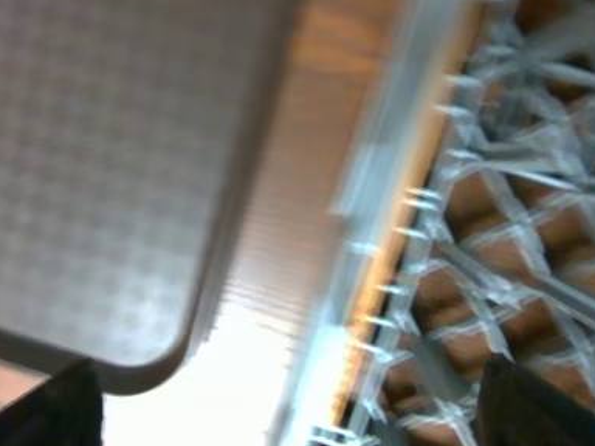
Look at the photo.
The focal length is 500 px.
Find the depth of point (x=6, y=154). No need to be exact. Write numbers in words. Twenty-nine centimetres.
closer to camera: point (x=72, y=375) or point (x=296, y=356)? Point (x=72, y=375).
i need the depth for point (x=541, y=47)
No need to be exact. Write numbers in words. Twenty-six centimetres.
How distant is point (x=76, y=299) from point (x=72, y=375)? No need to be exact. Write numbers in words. Twenty-three centimetres.
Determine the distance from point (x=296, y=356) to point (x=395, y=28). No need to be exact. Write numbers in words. Nineteen centimetres.
